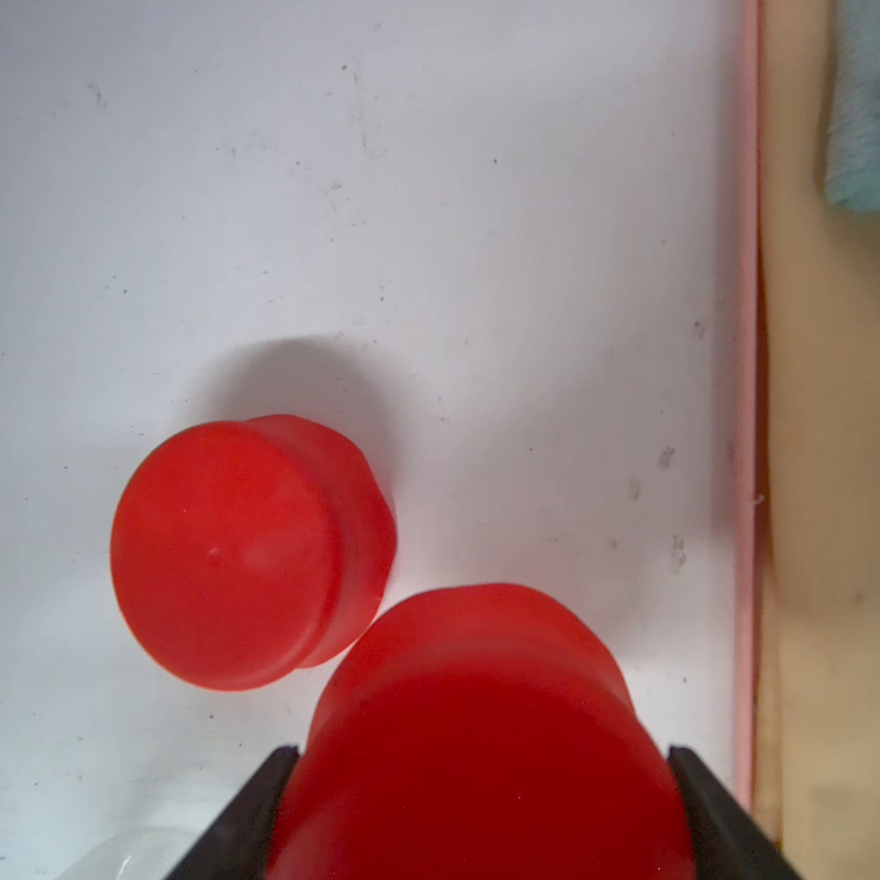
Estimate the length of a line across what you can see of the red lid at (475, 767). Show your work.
Physical span ≈ 5.3 cm
Opposite edges: (296, 767), (668, 767)
Span in pixels = 668 - 296 = 372 px
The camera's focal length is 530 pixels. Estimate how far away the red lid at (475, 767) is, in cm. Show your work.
Depth = focal length × physical span / span in pixels = 530 × 5.3 / 372 = 7.6 cm
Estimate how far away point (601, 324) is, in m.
0.149
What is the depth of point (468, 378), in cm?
15.4
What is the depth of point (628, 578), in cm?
14.7
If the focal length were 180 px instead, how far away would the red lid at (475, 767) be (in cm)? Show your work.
Depth = focal length × physical span / span in pixels = 180 × 5.3 / 372 = 2.6 cm
